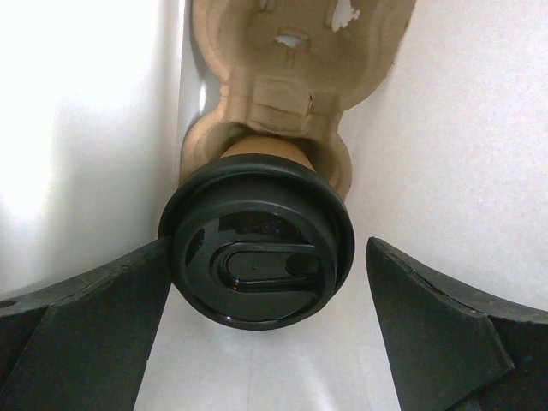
[INFO] the black lid at x=259, y=227 horizontal offset from tool tip: Left 5 millimeters.
[INFO] gripper advance needed to reach the black lid at x=259, y=227: 12 millimeters.
